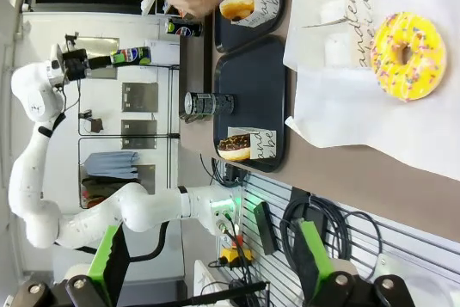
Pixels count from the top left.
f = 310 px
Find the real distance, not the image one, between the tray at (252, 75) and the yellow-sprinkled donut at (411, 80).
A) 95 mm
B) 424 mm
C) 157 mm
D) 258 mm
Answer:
B
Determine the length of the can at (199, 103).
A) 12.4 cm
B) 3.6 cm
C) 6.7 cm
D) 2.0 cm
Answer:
A
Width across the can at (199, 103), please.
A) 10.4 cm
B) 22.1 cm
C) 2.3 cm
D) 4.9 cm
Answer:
D
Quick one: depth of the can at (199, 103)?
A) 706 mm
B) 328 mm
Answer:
A
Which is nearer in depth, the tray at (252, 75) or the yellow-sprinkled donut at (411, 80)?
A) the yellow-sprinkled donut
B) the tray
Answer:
A
